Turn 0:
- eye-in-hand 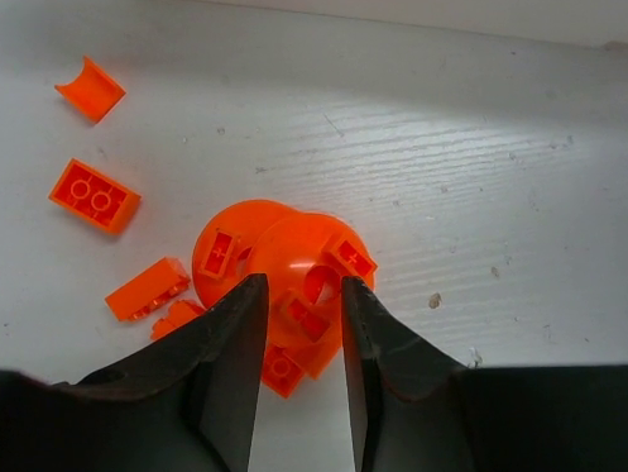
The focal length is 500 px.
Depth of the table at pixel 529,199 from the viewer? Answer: 17.9 centimetres
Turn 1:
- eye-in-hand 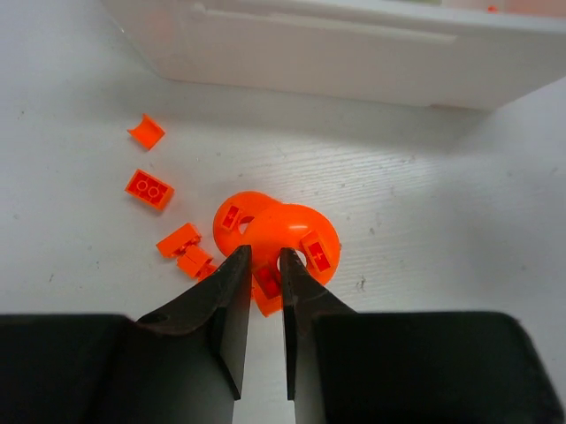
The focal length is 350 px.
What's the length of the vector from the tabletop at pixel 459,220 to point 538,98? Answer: 10.8 centimetres
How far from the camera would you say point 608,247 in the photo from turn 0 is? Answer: 17.8 centimetres
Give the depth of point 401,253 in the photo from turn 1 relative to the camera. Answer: 22.4 centimetres
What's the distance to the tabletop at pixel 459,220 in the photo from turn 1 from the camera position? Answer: 22.9 centimetres
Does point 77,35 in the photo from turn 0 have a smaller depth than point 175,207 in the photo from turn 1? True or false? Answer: true
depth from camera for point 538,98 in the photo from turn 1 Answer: 24.2 centimetres
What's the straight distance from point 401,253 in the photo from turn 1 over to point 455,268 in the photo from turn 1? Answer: 3.8 centimetres
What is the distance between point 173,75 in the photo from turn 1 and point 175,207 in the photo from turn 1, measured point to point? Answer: 8.5 centimetres
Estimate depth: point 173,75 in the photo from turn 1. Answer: 22.1 centimetres
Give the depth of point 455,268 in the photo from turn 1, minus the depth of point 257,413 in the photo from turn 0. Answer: 5.1 centimetres
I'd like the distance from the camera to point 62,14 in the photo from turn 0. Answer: 18.3 centimetres
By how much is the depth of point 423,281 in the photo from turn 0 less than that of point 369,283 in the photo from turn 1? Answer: 4.4 centimetres
